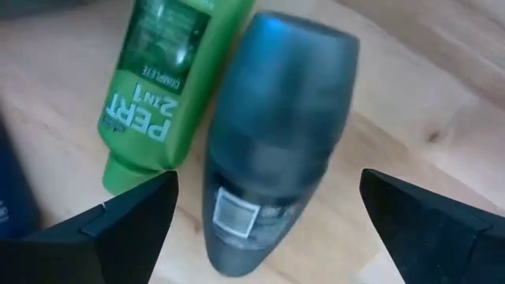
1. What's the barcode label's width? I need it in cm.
1.6 cm
